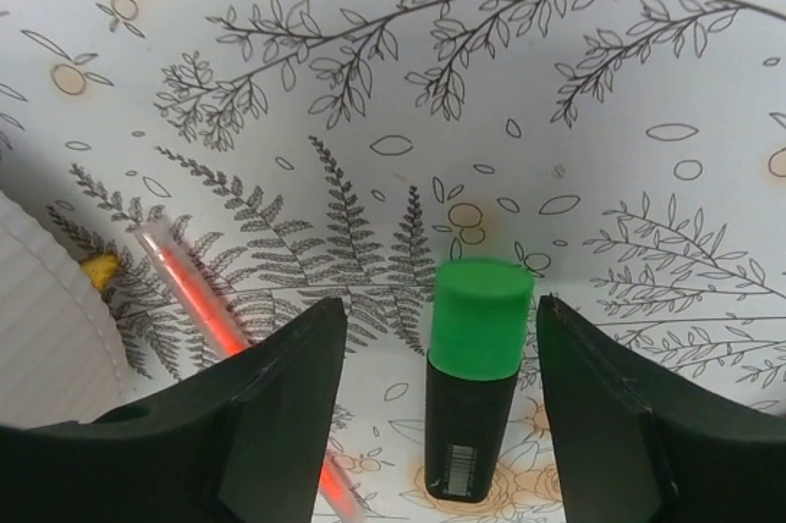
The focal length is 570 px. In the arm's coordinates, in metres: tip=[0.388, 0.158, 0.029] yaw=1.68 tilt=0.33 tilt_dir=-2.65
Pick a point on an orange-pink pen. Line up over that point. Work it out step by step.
Orange-pink pen: pixel (199, 297)
Spot straight below the gripper: (442, 299)
Gap right in the image: about -0.073 m
Gap up in the image: about -0.009 m
Image right, in the arm's axes = (cos(yaw), sin(yaw)) = (cos(1.68), sin(1.68)) = (-0.109, 0.994)
Image up, in the arm's axes = (-sin(yaw), cos(yaw)) = (-0.994, -0.109)
Move = gap right * image right + gap up * image up = -0.073 * (-0.109, 0.994) + (-0.009) * (-0.994, -0.109) = (0.017, -0.072) m
Target = tip + move = (0.388, 0.158) + (0.017, -0.072) = (0.405, 0.086) m
Distance to move = sqrt(0.017^2 + (-0.072)^2) = 0.074 m
Lined up already (within 0.02 m)? 0.074 >= 0.02, so no
